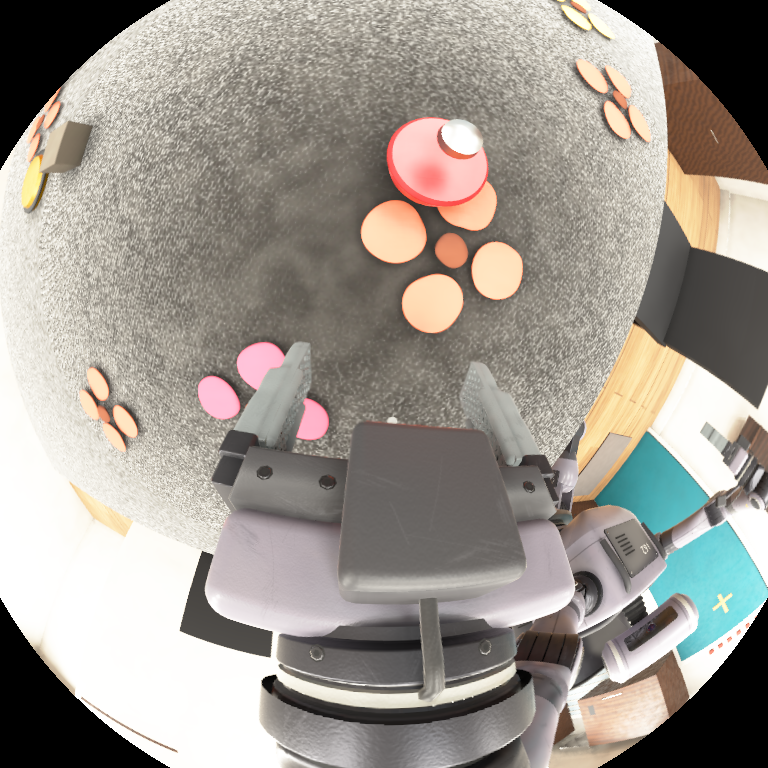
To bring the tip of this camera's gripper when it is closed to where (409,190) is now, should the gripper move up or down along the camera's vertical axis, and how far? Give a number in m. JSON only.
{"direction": "up", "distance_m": 0.122}

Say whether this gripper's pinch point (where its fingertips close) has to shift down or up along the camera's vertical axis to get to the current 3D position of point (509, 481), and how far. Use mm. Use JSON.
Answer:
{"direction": "down", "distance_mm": 38}

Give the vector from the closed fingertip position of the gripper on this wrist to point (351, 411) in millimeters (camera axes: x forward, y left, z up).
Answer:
(122, 38, -37)

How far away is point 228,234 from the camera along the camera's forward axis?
182mm

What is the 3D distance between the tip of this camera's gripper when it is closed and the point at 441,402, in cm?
14.2

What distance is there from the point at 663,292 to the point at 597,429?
126.7 cm

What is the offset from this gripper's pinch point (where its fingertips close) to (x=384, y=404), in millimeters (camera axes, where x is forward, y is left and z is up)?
(121, 3, -29)

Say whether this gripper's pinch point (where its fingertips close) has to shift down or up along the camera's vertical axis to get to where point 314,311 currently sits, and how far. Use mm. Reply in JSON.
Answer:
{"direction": "up", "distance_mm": 57}

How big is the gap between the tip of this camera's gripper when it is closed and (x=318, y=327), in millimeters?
108

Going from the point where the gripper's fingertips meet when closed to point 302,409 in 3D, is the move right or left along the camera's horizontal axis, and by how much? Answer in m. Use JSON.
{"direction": "left", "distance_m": 0.046}

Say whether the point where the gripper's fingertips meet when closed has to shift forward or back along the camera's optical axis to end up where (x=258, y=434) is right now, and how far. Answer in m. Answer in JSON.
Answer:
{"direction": "back", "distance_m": 0.071}

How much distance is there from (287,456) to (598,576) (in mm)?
660

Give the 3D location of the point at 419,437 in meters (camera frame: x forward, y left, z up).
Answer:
(0.054, -0.007, -0.011)

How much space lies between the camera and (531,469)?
3.00 inches

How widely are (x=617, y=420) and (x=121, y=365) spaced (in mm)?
2423

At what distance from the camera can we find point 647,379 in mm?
1279

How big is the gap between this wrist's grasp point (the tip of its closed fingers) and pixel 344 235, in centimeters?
12.9

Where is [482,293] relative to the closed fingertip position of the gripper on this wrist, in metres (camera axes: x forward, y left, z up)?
(0.063, -0.086, 0.075)

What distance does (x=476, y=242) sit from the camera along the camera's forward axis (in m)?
0.206

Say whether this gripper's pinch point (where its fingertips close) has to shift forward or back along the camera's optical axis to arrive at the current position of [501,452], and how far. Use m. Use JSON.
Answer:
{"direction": "back", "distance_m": 0.053}
